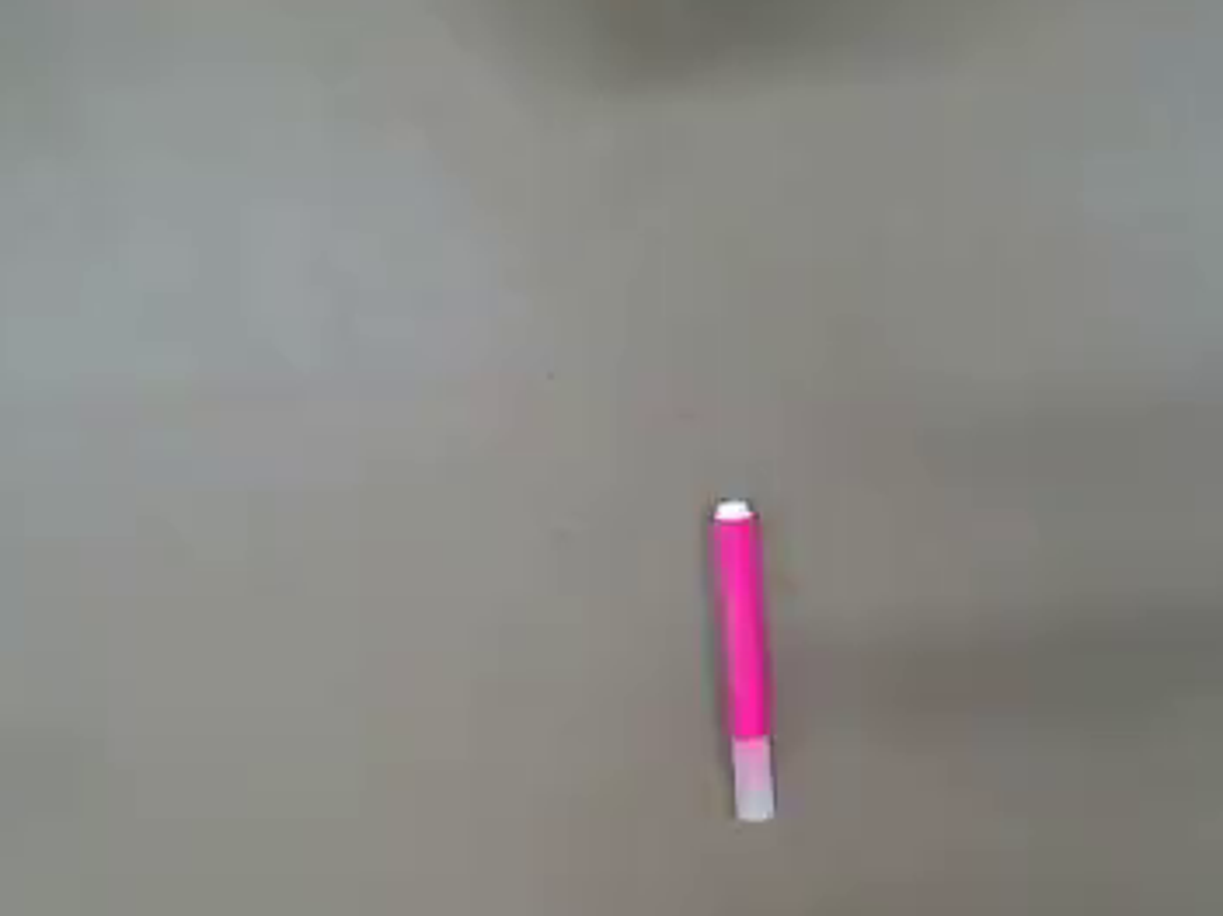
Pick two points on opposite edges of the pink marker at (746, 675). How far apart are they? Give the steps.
Physical size ~ 13.3 cm
Edges: (734, 502), (756, 818)
Apparent size = sqrt((756 - 734)**2 + (818 - 502)**2) = 317 px
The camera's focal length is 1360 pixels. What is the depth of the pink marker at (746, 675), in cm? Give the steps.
Distance = focal length * physical size / apparent size = 1360 * 13.3 / 317 = 57.1 cm
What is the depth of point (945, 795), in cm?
57.2
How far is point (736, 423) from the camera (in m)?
0.544
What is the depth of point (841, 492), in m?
0.549
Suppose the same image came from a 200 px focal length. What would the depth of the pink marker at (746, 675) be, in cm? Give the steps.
Distance = focal length * physical size / apparent size = 200 * 13.3 / 317 = 8.4 cm
